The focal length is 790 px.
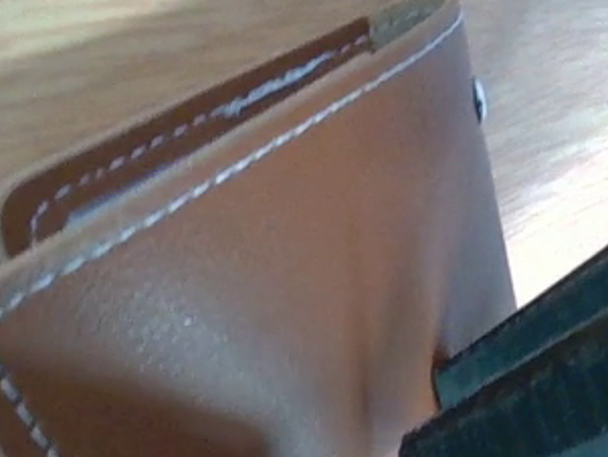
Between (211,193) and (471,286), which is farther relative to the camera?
(471,286)

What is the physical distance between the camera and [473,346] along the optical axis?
11.7 cm

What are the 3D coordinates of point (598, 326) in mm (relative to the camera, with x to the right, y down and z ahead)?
(32, 11, 84)

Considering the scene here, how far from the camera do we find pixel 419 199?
10.9 centimetres

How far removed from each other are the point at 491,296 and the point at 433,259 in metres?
0.020

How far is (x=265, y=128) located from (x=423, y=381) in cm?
4.8

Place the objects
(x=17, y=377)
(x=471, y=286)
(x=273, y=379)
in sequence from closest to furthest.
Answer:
(x=17, y=377), (x=273, y=379), (x=471, y=286)

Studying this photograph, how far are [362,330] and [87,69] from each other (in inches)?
1.81

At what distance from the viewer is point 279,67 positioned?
0.343 ft

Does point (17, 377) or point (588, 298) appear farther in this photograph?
point (588, 298)

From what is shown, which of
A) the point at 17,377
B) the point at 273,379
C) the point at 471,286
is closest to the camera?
the point at 17,377

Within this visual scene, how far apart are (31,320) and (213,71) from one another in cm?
4.0

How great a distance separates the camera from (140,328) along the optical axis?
81 millimetres

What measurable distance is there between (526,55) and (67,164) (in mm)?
86

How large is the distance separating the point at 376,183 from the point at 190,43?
28mm

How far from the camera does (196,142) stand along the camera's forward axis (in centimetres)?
9.6

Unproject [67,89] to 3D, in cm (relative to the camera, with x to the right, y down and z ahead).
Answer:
(-2.5, -1.5, 8.9)

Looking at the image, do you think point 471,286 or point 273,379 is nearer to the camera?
point 273,379

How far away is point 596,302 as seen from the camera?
108 millimetres

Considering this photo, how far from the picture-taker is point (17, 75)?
0.280 ft

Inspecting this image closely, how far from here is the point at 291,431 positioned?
0.317 feet

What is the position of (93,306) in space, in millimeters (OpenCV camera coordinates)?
(-20, 8, 77)

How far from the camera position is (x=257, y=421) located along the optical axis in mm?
92
